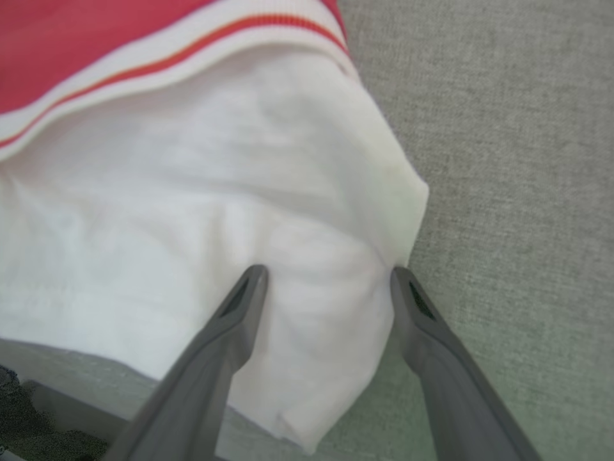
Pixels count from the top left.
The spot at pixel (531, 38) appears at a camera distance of 9.3 cm.
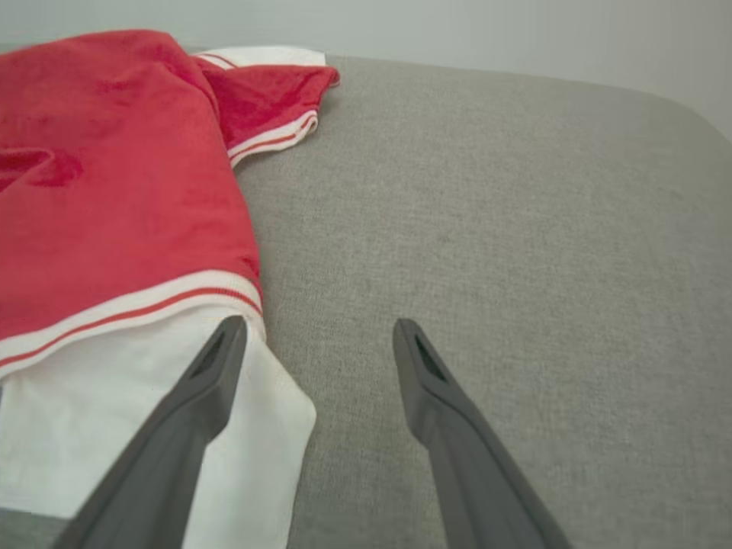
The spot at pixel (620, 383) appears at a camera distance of 17.5 cm.
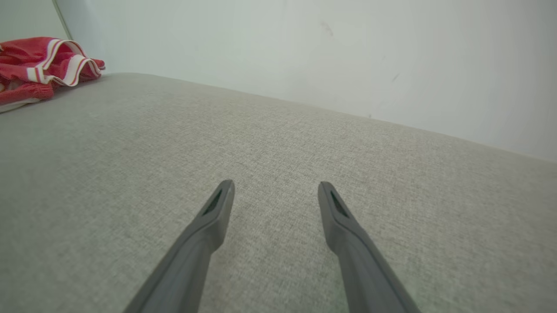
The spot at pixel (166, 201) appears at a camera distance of 12.9 cm.
